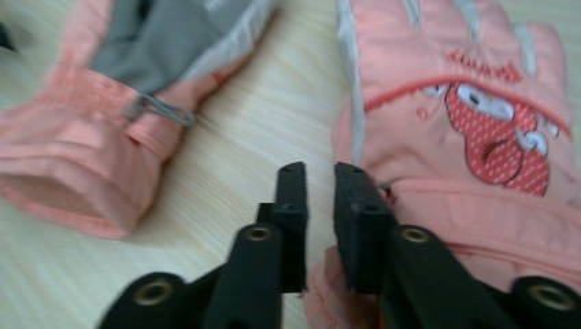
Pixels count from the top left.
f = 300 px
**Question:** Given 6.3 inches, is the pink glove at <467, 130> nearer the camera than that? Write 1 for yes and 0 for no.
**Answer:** 1

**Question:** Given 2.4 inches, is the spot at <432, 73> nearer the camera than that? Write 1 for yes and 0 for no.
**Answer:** 0

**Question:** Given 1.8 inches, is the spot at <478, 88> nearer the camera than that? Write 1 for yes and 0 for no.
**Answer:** 0

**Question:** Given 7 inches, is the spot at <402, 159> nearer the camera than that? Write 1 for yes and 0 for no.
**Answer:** 1

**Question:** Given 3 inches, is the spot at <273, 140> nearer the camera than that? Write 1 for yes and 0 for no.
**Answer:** 0

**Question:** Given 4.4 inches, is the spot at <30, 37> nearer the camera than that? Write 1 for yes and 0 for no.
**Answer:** 0

